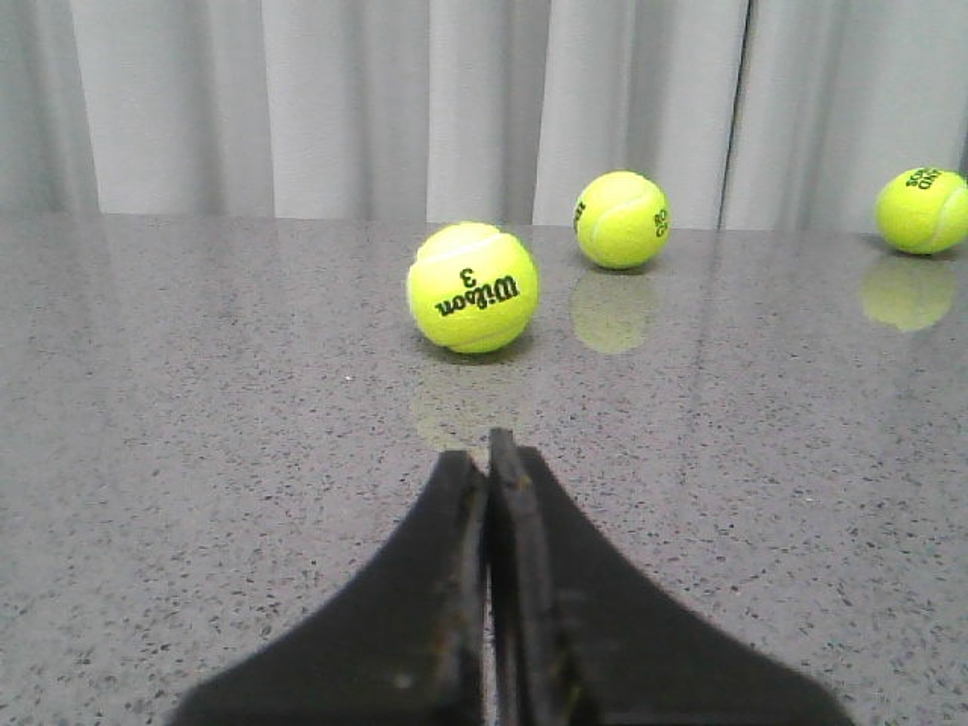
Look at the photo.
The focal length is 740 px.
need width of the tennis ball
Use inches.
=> 2.8 inches or so.
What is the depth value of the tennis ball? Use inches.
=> Roughly 14.5 inches.
